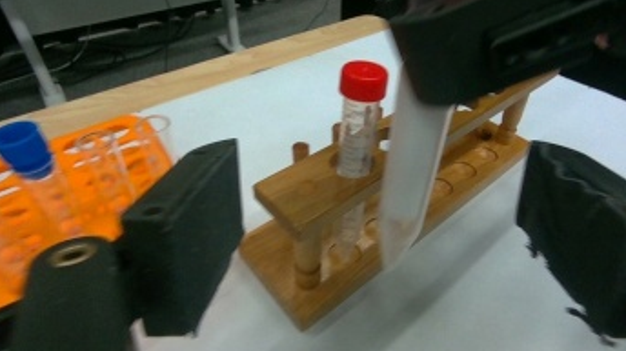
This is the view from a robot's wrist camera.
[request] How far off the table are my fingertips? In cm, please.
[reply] 13.5 centimeters
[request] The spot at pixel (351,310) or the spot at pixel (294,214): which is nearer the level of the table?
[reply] the spot at pixel (351,310)
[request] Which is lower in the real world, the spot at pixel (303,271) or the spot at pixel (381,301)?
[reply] the spot at pixel (381,301)
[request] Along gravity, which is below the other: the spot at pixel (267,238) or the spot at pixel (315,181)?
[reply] the spot at pixel (267,238)
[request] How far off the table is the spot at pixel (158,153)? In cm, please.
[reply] 8.7 centimeters
